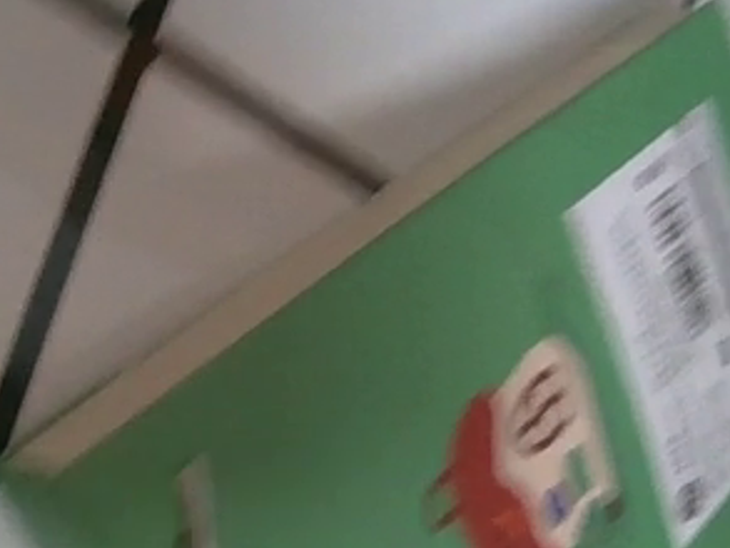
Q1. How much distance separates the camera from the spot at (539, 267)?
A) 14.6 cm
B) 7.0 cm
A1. A) 14.6 cm

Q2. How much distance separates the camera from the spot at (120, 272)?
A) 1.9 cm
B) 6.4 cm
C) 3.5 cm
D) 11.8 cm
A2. D) 11.8 cm

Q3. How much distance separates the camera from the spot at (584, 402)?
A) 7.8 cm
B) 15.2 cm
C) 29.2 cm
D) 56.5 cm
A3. B) 15.2 cm

